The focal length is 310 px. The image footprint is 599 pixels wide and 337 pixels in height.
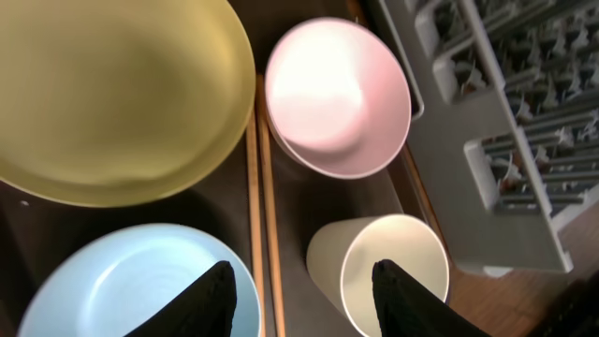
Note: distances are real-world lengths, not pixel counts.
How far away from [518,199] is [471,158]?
45 millimetres

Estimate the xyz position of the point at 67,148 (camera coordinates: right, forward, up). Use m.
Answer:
(-0.155, 0.199, 0.014)

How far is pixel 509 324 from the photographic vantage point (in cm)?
31.7

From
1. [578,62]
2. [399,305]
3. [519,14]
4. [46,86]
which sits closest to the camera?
[399,305]

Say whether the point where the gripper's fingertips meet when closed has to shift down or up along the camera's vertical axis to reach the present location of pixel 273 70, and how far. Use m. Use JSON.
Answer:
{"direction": "up", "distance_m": 0.102}

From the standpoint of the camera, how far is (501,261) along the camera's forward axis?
0.254 meters

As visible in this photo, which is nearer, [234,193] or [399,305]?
[399,305]

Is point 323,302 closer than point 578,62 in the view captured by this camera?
Yes

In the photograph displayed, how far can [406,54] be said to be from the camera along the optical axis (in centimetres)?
26.4

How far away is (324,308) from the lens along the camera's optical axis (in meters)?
0.248

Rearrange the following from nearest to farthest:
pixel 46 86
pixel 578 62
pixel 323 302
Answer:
pixel 46 86 < pixel 323 302 < pixel 578 62

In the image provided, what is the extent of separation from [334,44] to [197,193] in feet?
0.519

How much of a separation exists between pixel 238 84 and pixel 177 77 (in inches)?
1.79

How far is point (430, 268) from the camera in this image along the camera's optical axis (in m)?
0.201

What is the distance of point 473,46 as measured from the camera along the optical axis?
0.215 m

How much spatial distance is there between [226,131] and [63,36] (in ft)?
0.411

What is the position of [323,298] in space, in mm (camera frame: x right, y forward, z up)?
(18, 249, -106)

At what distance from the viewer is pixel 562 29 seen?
0.380m

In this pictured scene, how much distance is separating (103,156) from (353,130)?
19.4 centimetres

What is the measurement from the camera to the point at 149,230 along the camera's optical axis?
0.620 ft

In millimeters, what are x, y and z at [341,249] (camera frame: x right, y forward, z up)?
(23, 180, -47)

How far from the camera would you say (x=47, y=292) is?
0.158 metres

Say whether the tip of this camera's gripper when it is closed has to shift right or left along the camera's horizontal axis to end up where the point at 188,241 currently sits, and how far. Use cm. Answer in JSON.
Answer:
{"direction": "left", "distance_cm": 7.6}

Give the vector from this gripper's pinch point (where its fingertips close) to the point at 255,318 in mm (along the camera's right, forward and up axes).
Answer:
(-28, 90, -58)

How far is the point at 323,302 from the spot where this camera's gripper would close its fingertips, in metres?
0.172

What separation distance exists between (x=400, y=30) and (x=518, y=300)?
1.012ft
